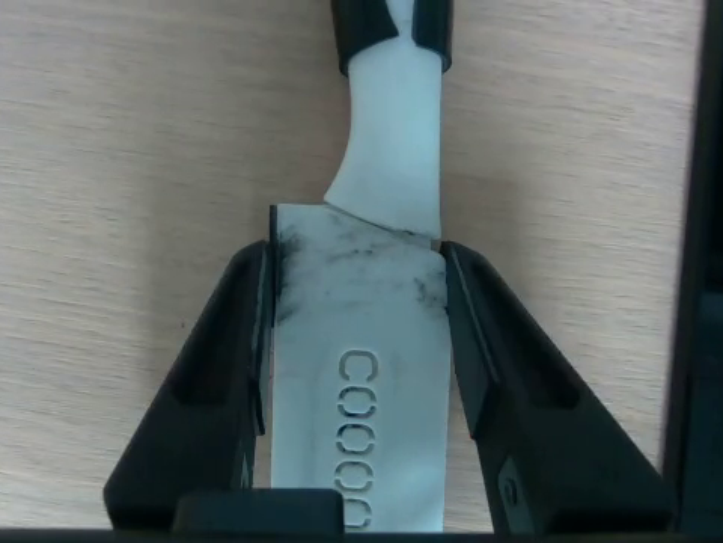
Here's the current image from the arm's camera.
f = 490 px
### Quick one: depth of the handle at pixel [392, 27], in centimeters?
about 13.2cm

### For this image, determine the depth of the smudged blade at pixel [360, 315]. Give it in centimeters.
about 12.4cm

### How much distance separates the camera from the point at [170, 97], in centimeters?
about 14.8cm

### Measure the straight-line distance from the smudged blade at pixel [360, 315] to the handle at pixel [392, 27]. Give it in centimeters.
about 7.7cm

